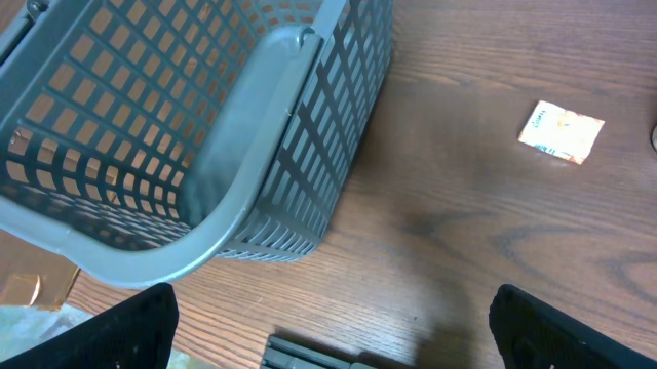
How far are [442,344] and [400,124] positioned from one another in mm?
284

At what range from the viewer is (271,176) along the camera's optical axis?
0.697 ft

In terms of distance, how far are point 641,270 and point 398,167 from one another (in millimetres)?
278

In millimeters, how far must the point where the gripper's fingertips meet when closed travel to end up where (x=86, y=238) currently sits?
159

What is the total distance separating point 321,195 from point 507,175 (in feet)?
0.781

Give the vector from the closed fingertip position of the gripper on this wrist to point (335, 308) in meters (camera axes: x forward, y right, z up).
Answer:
(0.312, 0.006, -0.117)

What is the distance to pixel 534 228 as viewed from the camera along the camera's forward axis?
38.3cm

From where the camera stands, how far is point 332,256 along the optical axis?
430mm

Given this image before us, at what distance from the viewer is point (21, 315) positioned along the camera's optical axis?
0.501m

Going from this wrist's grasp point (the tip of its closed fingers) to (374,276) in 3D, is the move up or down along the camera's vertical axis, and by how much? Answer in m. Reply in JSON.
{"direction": "down", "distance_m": 0.079}

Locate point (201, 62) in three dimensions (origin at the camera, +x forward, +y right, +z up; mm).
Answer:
(470, -184, 174)

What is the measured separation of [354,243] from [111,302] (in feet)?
1.206

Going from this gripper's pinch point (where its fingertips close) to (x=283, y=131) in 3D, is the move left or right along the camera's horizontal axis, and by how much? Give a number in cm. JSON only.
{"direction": "left", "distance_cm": 2.6}

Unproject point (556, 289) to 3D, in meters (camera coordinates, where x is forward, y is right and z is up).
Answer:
(0.356, 0.243, -0.113)

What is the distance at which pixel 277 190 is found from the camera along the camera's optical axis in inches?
9.03

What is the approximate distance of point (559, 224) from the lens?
1.235 ft

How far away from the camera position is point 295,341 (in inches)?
15.95

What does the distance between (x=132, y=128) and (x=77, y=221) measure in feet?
0.771

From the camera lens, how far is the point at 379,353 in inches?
14.88

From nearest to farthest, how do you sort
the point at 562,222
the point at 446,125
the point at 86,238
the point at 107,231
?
the point at 86,238 → the point at 107,231 → the point at 562,222 → the point at 446,125

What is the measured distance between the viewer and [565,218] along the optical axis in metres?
0.377

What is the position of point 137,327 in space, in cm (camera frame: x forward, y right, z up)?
(8.2, -4.8, -3.6)

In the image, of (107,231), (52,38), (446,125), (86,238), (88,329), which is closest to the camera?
(88,329)

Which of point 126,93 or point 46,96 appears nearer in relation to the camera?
point 46,96

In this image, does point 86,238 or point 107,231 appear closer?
point 86,238

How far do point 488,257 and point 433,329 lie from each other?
0.339 ft

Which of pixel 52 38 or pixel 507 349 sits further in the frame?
pixel 52 38
